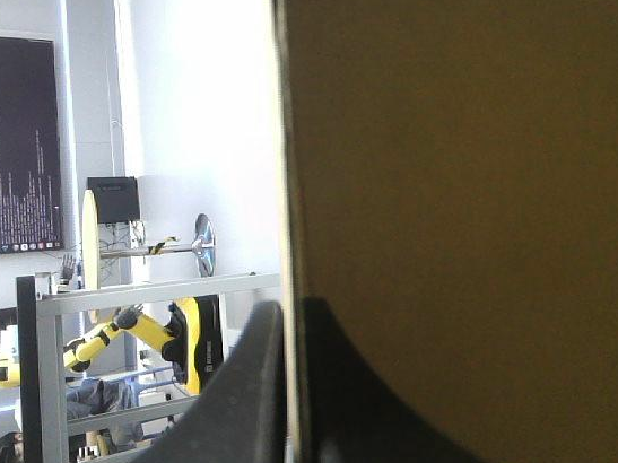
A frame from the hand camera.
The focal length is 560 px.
Pixel 40,71 is at a depth of 15 ft.
Subtracting the depth of pixel 365,367 from that of pixel 171,259 gives 12 ft.
Looking through the camera, pixel 103,15 is about 16 ft away.
